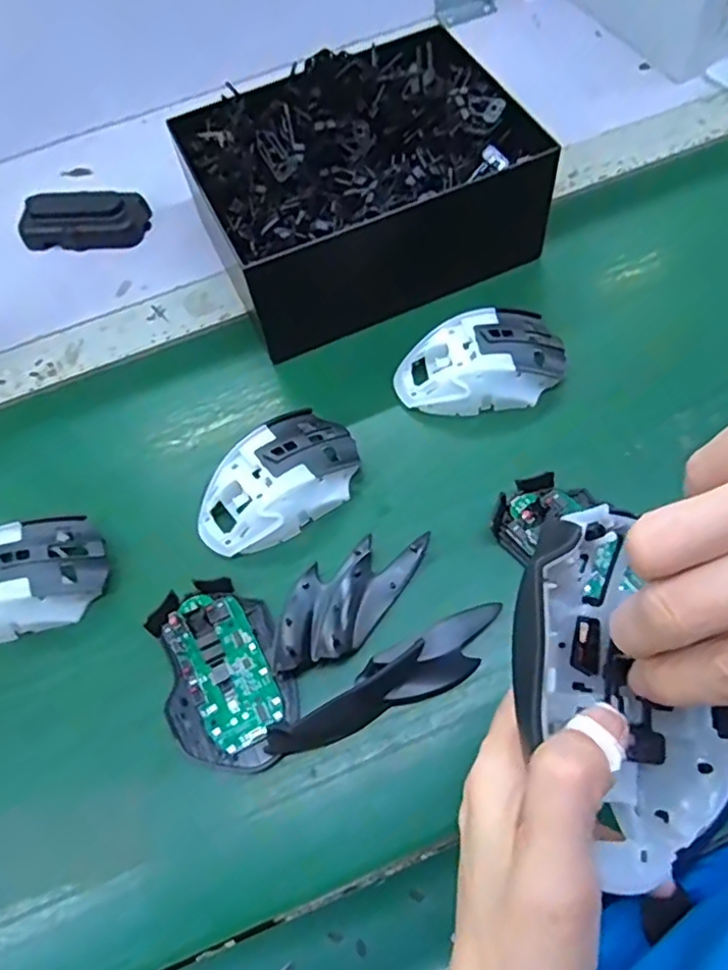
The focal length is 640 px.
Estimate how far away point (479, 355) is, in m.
0.425
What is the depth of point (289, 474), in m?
0.397
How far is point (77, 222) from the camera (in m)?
0.537
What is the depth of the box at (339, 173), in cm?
48.3
